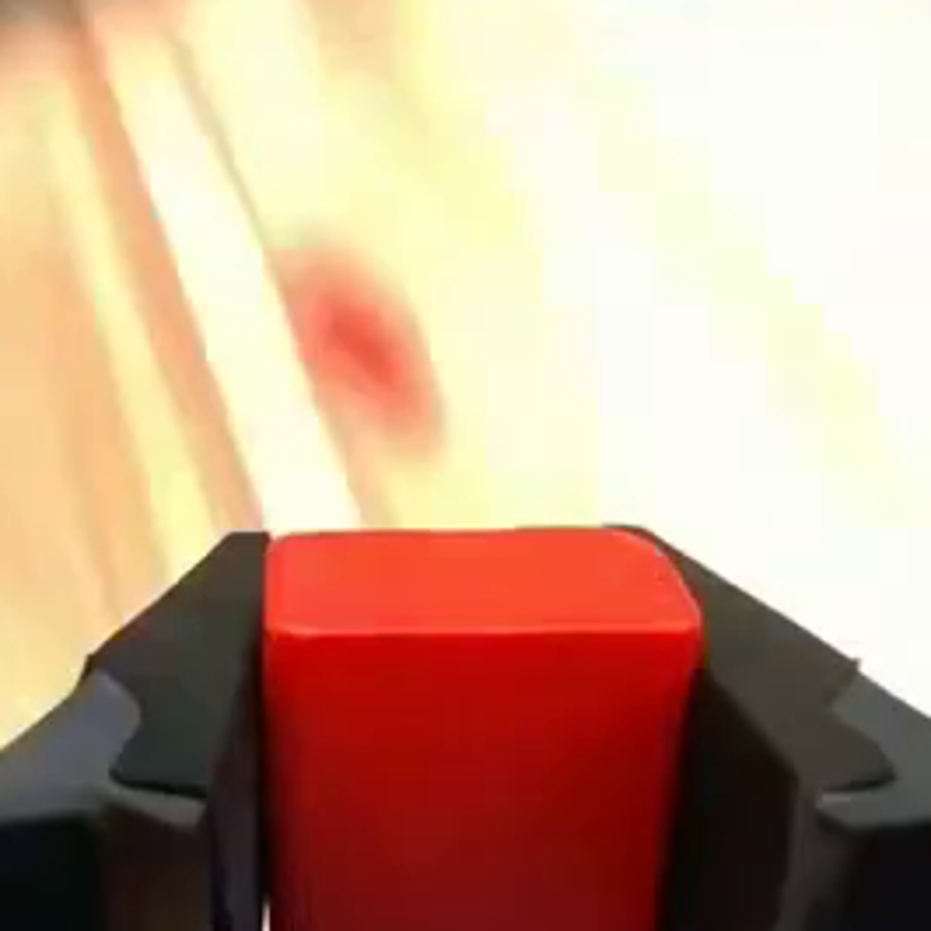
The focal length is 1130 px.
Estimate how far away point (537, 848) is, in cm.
8.0
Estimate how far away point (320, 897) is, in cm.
8.1
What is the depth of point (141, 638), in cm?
7.9
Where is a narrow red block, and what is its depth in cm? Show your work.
Pixel: (477, 652)
Opposite edges: (267, 766), (673, 766)
Size in pixels = 673 - 267 = 406 px
Physical size ≈ 2.9 cm
Distance from the camera = focal length · physical size / size in pixels = 1130 · 2.9 / 406 = 8.1 cm
